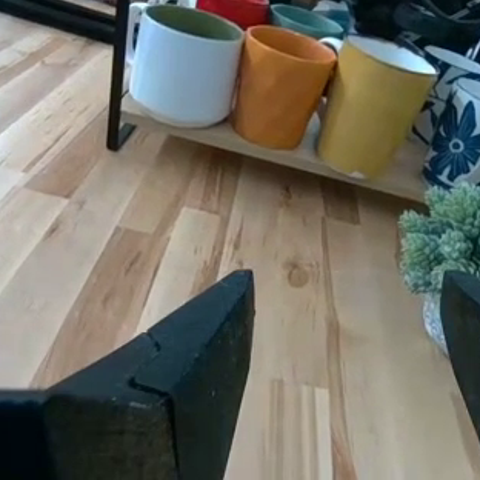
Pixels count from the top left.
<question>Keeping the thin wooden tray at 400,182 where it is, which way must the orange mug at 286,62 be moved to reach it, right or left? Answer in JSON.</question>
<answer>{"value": "right"}</answer>
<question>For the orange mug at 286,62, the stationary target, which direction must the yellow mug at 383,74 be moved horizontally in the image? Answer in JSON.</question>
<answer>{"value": "left"}</answer>
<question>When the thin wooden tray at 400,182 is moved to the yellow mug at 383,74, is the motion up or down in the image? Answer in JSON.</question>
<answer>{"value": "up"}</answer>
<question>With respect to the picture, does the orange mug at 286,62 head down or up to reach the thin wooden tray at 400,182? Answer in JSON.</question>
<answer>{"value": "down"}</answer>
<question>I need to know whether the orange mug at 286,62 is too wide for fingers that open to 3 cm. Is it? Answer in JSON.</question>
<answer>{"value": true}</answer>
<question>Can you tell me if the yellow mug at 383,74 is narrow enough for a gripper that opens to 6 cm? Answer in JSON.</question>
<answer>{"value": false}</answer>
